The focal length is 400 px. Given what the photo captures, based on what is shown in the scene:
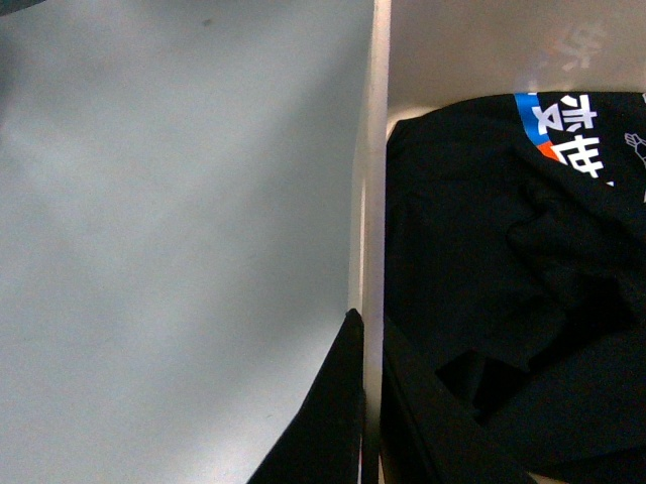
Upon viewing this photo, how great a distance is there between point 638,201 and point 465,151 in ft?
0.340

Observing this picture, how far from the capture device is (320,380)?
0.072 meters

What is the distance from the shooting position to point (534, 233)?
23.7 cm

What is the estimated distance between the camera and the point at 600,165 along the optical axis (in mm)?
245

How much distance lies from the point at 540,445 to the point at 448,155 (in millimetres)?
174

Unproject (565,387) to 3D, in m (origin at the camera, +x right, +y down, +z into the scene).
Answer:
(0.135, 0.077, 0.221)

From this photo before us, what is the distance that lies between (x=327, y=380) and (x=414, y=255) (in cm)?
17.9

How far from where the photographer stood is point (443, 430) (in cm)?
6.3

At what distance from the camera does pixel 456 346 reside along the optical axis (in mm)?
231

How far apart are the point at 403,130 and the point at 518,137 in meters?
0.072

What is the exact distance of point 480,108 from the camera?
255 mm

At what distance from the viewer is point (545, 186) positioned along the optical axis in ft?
0.808

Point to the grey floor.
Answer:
[173, 202]

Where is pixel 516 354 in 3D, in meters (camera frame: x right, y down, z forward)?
(0.111, 0.061, 0.228)

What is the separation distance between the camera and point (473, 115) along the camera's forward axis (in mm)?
255
